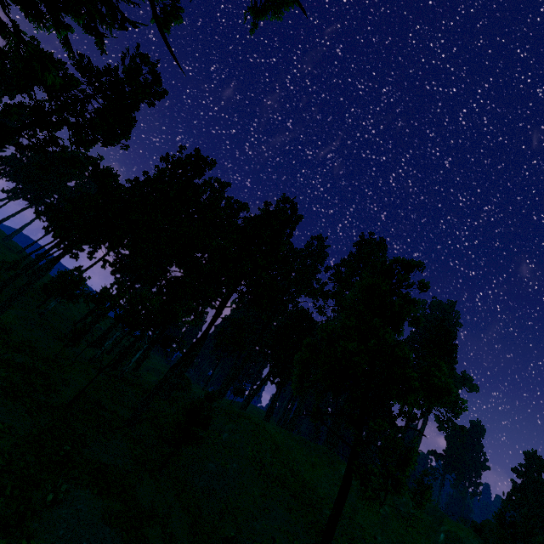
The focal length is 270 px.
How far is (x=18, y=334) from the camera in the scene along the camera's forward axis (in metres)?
27.5

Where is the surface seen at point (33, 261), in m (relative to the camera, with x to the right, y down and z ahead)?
(-34.21, -1.52, 39.03)

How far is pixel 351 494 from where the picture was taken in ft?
105

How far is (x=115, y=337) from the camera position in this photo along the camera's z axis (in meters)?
36.1

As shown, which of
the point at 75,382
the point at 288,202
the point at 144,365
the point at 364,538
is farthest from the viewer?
the point at 144,365

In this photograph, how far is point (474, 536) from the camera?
1244 inches

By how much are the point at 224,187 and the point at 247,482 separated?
4509cm

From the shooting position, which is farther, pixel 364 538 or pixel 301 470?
pixel 301 470

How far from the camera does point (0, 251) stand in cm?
5991

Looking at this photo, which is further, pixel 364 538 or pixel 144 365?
pixel 144 365

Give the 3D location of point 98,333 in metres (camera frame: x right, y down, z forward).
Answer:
(-41.66, 14.77, 65.19)

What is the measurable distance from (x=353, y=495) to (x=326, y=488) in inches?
138

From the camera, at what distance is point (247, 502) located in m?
23.0

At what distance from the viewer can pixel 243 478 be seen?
24.9 m

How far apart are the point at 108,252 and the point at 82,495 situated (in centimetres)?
5663

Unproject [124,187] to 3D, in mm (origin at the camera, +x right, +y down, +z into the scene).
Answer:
(-17875, -10251, 32969)

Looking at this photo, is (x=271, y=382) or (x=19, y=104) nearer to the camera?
(x=19, y=104)

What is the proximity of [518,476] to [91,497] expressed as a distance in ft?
310

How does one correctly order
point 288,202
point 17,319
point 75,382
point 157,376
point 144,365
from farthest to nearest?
point 144,365 > point 157,376 > point 288,202 > point 17,319 > point 75,382

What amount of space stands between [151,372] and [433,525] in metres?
55.4

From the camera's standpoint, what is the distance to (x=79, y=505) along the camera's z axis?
429 inches

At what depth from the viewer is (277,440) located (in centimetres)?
3316

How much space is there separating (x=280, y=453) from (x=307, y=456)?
217 inches
